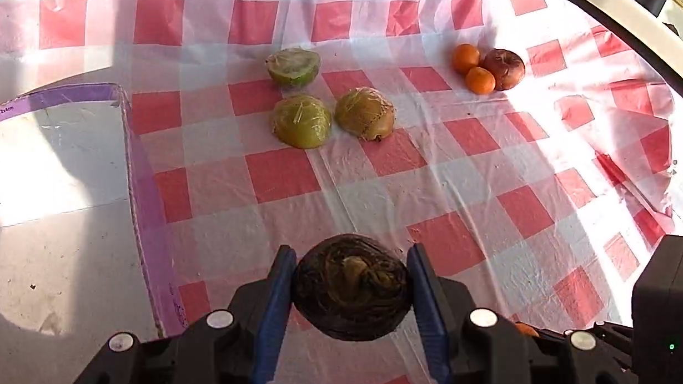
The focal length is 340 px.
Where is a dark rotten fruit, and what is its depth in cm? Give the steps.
Pixel: (351, 287)
Opposite edges: (304, 255), (401, 322)
Span in pixels = √((401 - 304)² + (322 - 255)²) = 118 px
Actual span ≈ 3.9 cm
Depth = focal length · actual span / span in pixels = 340 · 3.9 / 118 = 11.2 cm
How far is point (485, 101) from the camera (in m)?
0.448
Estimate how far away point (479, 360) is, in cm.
6.7
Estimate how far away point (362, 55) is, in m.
0.449
